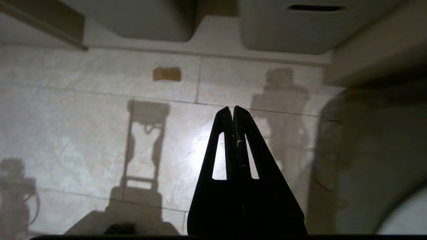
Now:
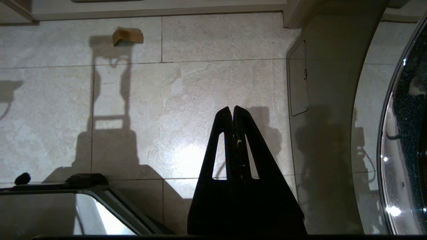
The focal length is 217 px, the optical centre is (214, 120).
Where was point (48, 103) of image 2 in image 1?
[91, 126]
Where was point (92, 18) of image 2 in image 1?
[136, 51]
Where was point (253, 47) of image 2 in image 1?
[288, 100]
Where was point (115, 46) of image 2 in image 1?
[154, 81]
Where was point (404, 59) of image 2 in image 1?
out of view
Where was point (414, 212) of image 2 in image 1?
out of view
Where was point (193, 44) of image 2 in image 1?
[228, 89]
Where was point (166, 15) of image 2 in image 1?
[206, 55]
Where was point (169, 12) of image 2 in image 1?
[209, 55]
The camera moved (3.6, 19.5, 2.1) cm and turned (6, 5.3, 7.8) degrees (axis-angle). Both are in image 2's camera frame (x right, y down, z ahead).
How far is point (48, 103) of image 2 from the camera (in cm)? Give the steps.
In image 1: (91, 126)
Lens distortion: small
Without the rotation = (91, 126) rotated by (-6, -5.3, -7.8) degrees = (65, 169)
Shift in y = 169 - 103 = 66 px
Pixels from centre = 169 - 120 = 49 px
Depth = (focal length * move down - pixels from centre * move ahead) / shift = (217 * 19.5 - 49 * 2.1) / 66 = (4231.5 - 102.9) / 66 = 4128.6 / 66 = 62.6 cm
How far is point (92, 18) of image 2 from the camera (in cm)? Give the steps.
In image 1: (136, 51)
Lens distortion: small
Without the rotation = (136, 51) rotated by (-6, -5.3, -7.8) degrees = (107, 86)
Shift in y = 86 - 18 = 68 px
Pixels from centre = 86 - 120 = -34 px
Depth = (focal length * move down - pixels from centre * move ahead) / shift = (217 * 19.5 - (-34) * 2.1) / 68 = (4231.5 - (-71.4)) / 68 = 4302.9 / 68 = 63.3 cm
